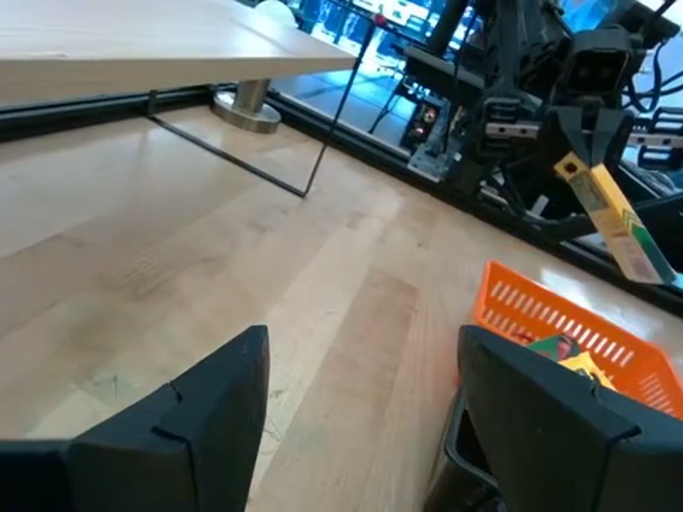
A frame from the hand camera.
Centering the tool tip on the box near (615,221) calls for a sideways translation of 21.7 centimetres right.
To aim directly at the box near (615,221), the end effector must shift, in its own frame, down.
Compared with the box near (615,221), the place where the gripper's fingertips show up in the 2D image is lower.
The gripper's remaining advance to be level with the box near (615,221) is 24.7 centimetres.
